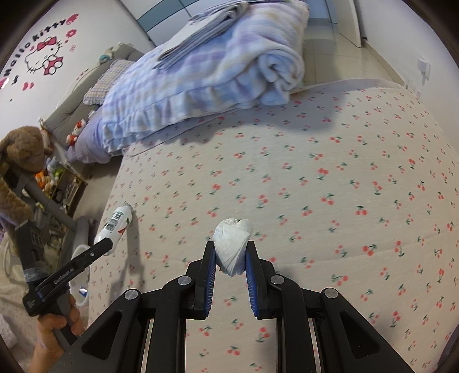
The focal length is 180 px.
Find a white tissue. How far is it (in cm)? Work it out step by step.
Location: (231, 235)
Endpoints: (214, 242), (245, 249)
Size in the image = √((245 − 214)² + (249 − 242)²) = 32 px
Real size ≈ 2.0 cm
Depth = focal length × real size ÷ size in the image = 180 × 2.0 ÷ 32 = 11.2 cm
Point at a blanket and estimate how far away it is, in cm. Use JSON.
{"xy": [254, 64], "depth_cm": 18.9}
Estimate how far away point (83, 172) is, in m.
1.394
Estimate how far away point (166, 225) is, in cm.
26.3
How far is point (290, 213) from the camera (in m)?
0.196
